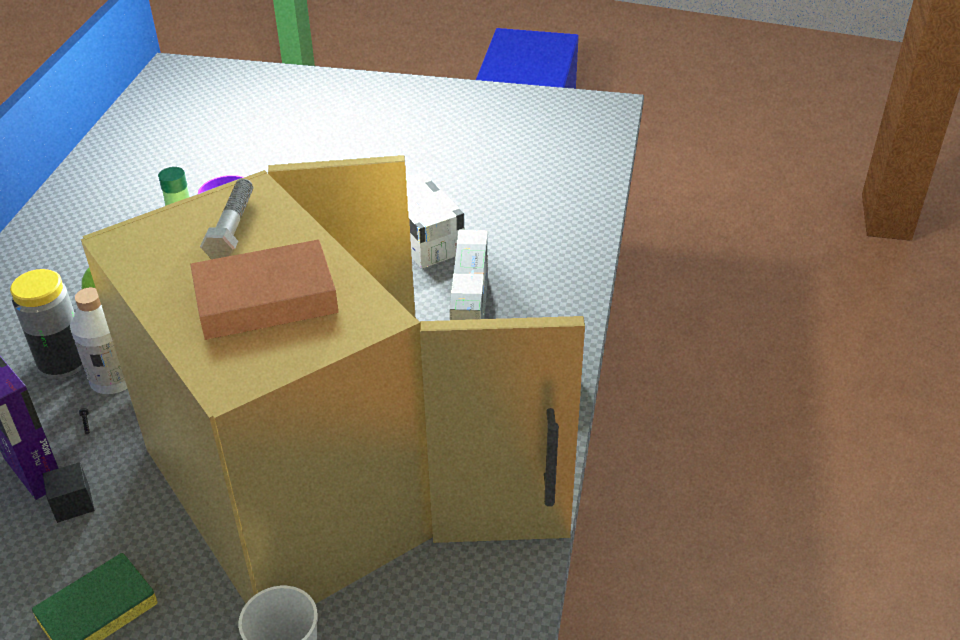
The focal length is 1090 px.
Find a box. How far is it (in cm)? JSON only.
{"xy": [432, 222], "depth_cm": 155.6}
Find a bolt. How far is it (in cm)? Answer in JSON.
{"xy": [228, 223], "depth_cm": 109.8}
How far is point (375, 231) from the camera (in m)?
1.283
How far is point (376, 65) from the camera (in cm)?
343.2
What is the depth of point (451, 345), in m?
1.023
